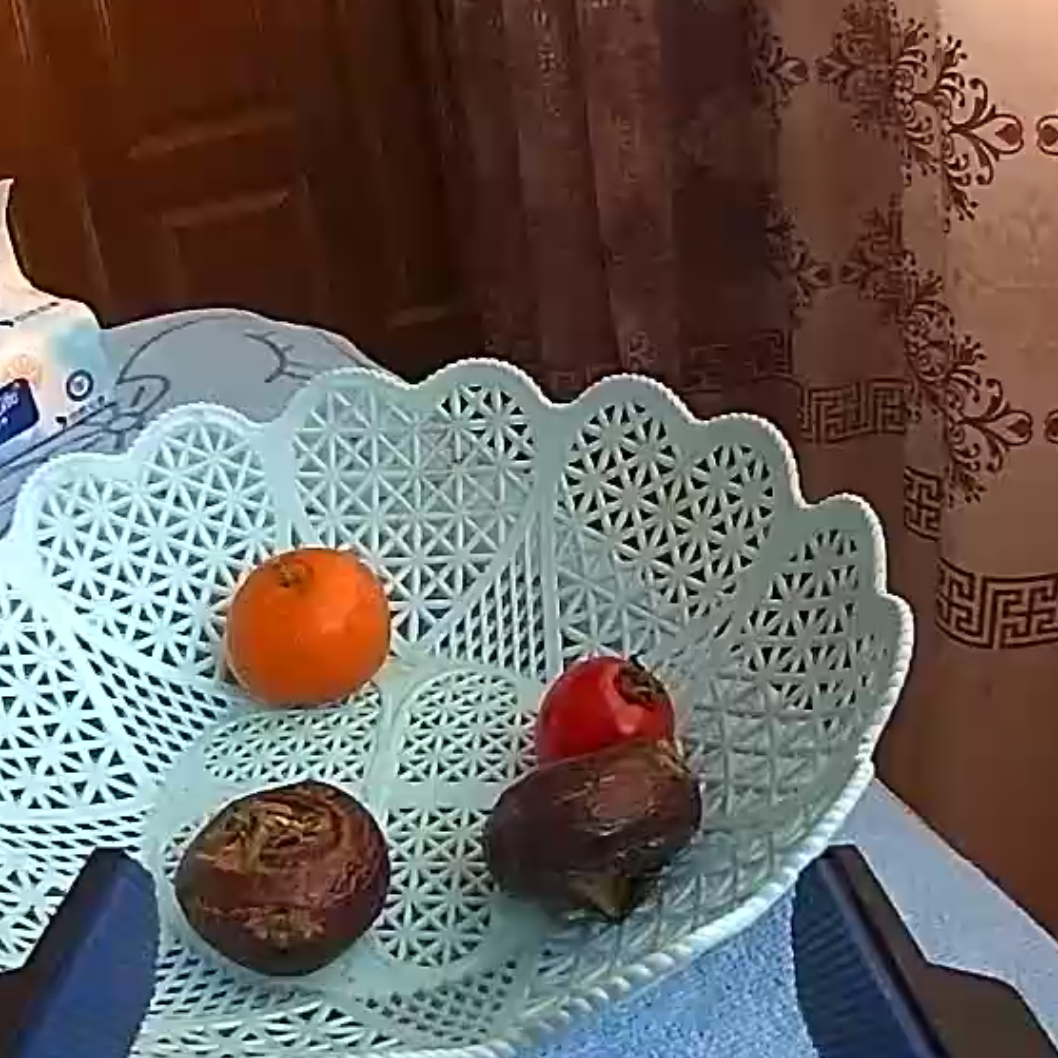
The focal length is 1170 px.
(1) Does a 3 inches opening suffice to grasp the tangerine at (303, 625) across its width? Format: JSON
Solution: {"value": true}
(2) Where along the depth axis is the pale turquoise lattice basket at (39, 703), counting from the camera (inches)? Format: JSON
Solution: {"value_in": 10.4}
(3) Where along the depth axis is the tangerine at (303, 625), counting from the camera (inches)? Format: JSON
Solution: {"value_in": 10.5}
